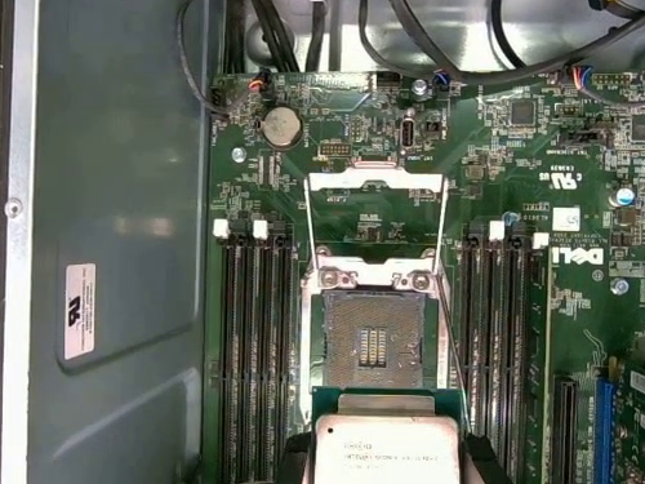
<question>When you look at this picture and think about how far things are from the camera, which would you say is nearer, the motherboard at pixel 525,187 or the cpu cover at pixel 352,178? Tell me briefly.</question>
<answer>Should be the cpu cover.</answer>
<question>When you look at this picture and think about how far things are from the camera, which would you say is nearer, the spot at 8,440 or the spot at 228,466? Tell me briefly.</question>
<answer>Should be the spot at 8,440.</answer>
<question>When you look at this picture and think about how far things are from the camera, which would you say is nearer, the spot at 625,356 or the spot at 127,26? Tell me briefly.</question>
<answer>Should be the spot at 127,26.</answer>
